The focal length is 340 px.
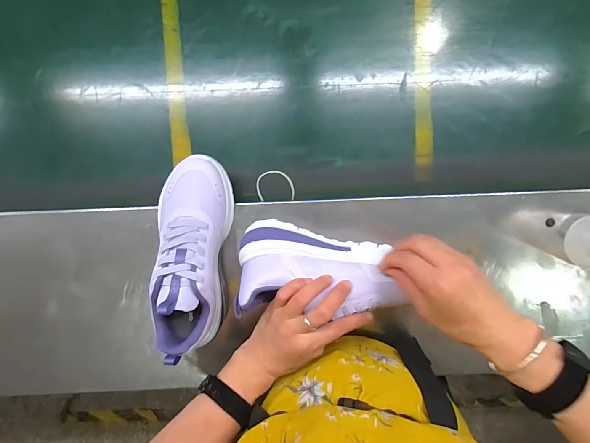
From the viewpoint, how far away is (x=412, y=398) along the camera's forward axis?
0.342 metres

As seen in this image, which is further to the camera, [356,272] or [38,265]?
[38,265]

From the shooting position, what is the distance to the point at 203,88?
1.559 feet

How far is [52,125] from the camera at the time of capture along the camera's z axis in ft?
1.583

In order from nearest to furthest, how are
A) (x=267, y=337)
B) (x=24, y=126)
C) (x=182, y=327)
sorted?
(x=267, y=337) < (x=182, y=327) < (x=24, y=126)

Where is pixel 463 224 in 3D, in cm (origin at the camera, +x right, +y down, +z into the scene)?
(23.3, 0.4, 46.5)

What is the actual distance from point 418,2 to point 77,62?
1.583ft

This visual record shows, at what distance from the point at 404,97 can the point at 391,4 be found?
130 mm

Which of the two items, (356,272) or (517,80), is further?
(517,80)

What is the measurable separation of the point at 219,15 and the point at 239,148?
184mm

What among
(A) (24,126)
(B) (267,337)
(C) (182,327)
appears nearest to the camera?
(B) (267,337)

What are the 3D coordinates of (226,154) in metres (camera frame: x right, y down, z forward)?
(-0.098, -0.096, 0.484)

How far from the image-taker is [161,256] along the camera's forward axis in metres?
0.386

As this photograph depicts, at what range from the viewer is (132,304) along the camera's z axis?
1.563ft

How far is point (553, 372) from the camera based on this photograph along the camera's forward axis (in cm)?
28.6

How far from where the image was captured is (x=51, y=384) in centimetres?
48.8

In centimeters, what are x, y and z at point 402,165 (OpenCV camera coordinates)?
(15.5, -8.1, 48.9)

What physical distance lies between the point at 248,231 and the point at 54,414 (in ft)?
4.247

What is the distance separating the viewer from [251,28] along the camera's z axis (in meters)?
0.471

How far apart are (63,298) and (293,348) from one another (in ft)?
1.155

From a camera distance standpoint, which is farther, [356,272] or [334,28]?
[334,28]

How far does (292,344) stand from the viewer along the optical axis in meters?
0.365

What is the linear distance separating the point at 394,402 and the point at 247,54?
468mm
